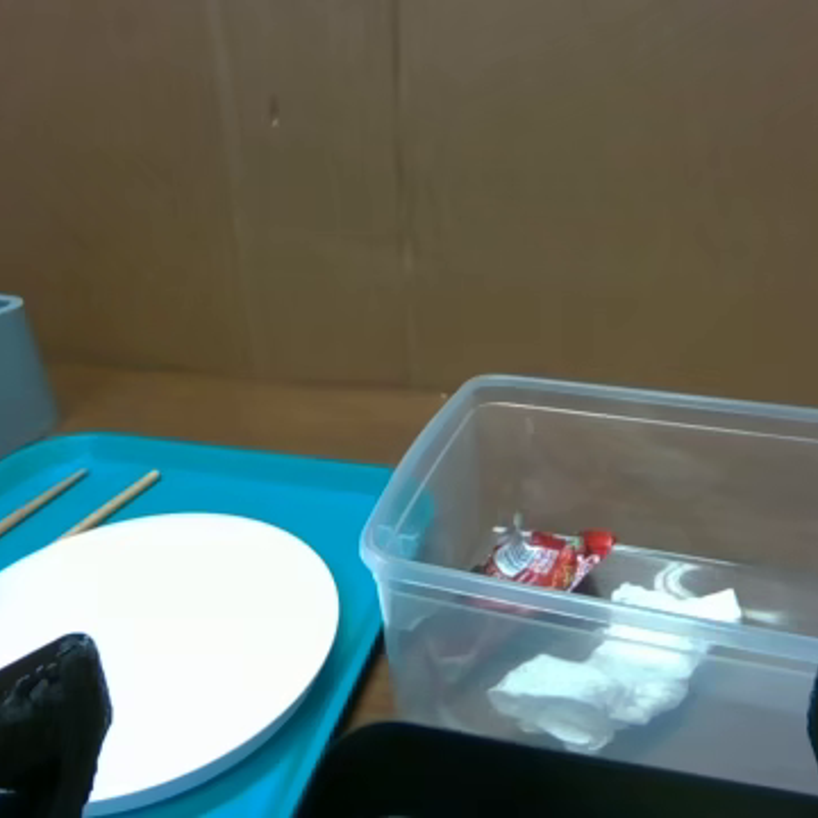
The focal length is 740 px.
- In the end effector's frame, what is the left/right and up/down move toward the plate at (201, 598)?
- Left 132 mm; down 176 mm
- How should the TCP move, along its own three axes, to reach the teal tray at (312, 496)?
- Left 95 mm; down 182 mm; forward 340 mm
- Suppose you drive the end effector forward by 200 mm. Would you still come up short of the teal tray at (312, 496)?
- Yes
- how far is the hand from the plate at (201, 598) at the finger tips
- 318 mm
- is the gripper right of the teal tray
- Yes
